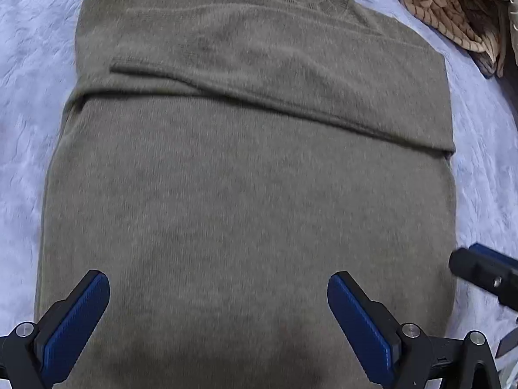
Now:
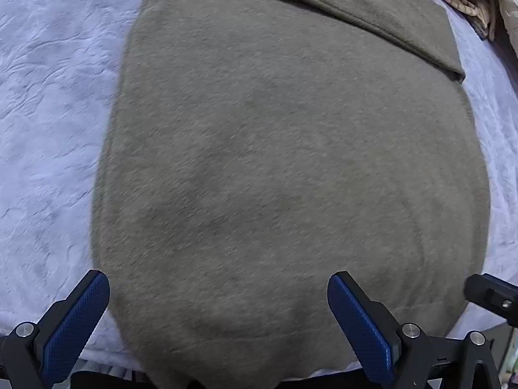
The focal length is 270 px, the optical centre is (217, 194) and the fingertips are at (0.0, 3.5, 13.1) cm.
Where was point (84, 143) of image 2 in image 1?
[26, 281]
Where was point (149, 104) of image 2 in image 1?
[64, 261]
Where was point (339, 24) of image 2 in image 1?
[282, 123]
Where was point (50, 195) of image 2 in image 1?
[9, 320]
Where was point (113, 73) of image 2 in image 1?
[39, 215]
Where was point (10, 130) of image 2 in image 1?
out of view
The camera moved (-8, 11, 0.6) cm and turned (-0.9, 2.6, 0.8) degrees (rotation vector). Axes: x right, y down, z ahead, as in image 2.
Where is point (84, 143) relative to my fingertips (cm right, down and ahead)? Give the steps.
In image 1: (26, 281)
Lens distortion: too large to triangulate
Depth ≈ 16.6 cm
Right of the camera ≈ -9.1 cm
Down from the camera ≈ -3.5 cm
Offset = (right, down, depth) - fingertips = (-9.1, -3.5, 16.6) - (0.0, 3.5, 13.1) = (-9.1, -7.0, 3.5) cm
Between the fingers? no
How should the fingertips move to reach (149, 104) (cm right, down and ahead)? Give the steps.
In image 1: (64, 261)
Lens distortion: too large to triangulate
Depth ≈ 17.5 cm
Right of the camera ≈ -4.7 cm
Down from the camera ≈ -6.2 cm
Offset = (right, down, depth) - fingertips = (-4.7, -6.2, 17.5) - (0.0, 3.5, 13.1) = (-4.7, -9.7, 4.4) cm
Between the fingers? no
